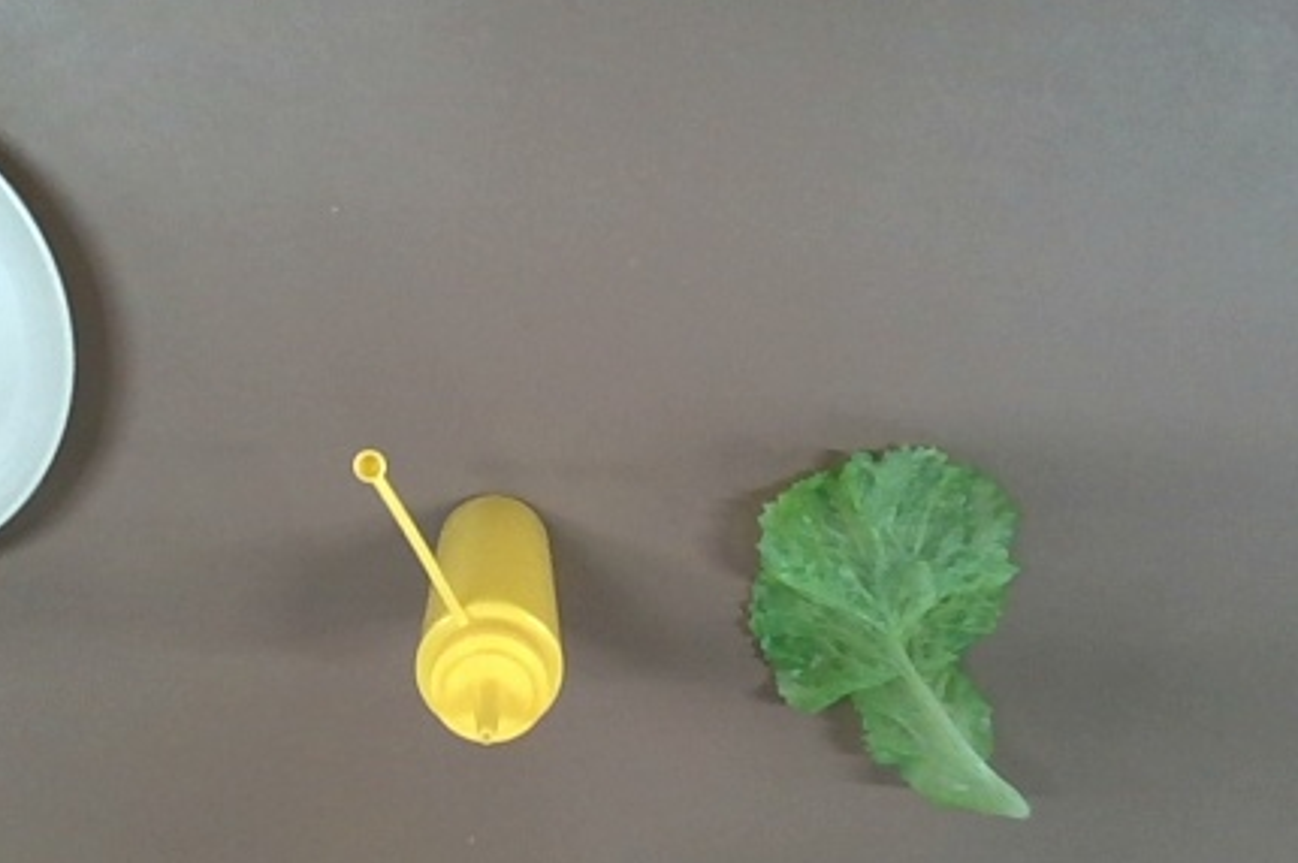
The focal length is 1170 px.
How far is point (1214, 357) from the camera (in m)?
0.478
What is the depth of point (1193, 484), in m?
0.494
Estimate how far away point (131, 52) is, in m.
0.454
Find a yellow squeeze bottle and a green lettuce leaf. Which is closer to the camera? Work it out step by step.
Yellow squeeze bottle: at (490, 635), depth ~ 36.8 cm
Green lettuce leaf: at (885, 550), depth ~ 48.8 cm
Compare the depths: 36.8 < 48.8
Closer: yellow squeeze bottle
